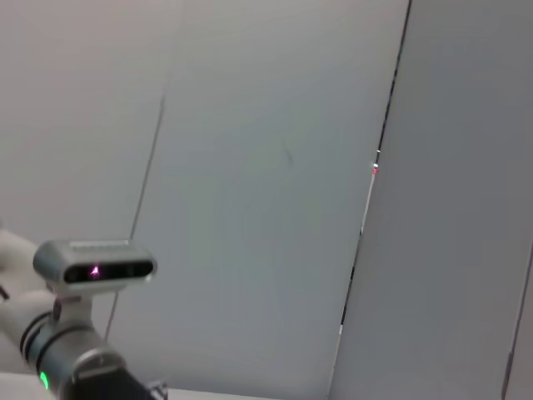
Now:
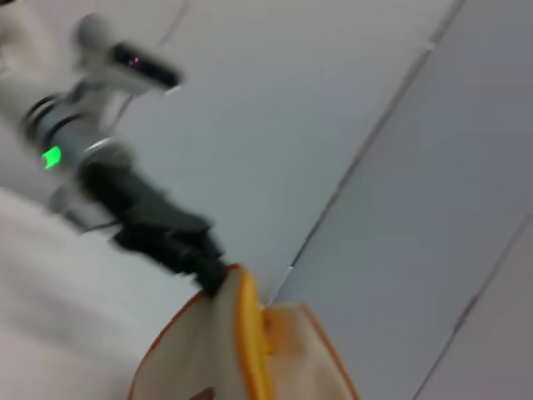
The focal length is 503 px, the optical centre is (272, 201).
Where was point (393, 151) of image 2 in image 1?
[398, 213]
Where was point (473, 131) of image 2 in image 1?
[464, 177]
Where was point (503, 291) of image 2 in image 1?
out of view
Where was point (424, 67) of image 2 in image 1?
[402, 125]
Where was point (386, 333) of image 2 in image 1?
out of view
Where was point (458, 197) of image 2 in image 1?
[471, 248]
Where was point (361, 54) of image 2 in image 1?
[338, 133]
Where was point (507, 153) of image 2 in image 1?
[503, 192]
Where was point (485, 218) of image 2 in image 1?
[503, 264]
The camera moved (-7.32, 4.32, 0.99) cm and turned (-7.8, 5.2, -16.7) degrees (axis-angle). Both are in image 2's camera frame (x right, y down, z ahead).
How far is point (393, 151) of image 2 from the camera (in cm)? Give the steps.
In image 1: (398, 213)
Lens distortion: small
With the camera's turn undone = (398, 213) rotated by (7.8, -5.2, 16.7) degrees = (352, 174)
Parallax in x = 352 - 393 = -41 px
Pixels from centre = 352 - 272 = 80 px
Depth = (focal length · move right - pixels from centre · move ahead) / parallax = (503 · (-7.32) - 80 · 0.99) / (-41) = (-3681.96 - 79.2) / (-41) = -3761.16 / (-41) = 91.7 cm
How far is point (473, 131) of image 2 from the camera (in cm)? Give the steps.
In image 1: (464, 177)
Lens distortion: small
With the camera's turn undone = (464, 177) rotated by (7.8, -5.2, 16.7) degrees = (424, 159)
Parallax in x = 424 - 473 = -49 px
Pixels from centre = 424 - 272 = 152 px
Depth = (focal length · move right - pixels from centre · move ahead) / parallax = (503 · (-7.32) - 152 · 0.99) / (-49) = (-3681.96 - 150.48) / (-49) = -3832.44 / (-49) = 78.2 cm
